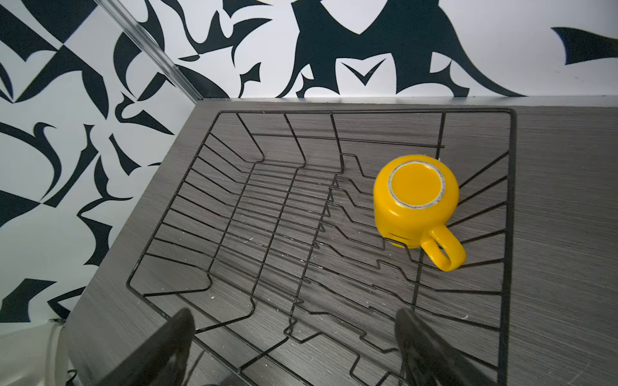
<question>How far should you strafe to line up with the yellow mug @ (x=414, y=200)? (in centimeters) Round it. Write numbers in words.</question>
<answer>Twelve centimetres to the right</answer>
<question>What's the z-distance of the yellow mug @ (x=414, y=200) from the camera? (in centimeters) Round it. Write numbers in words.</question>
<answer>Twenty-one centimetres</answer>
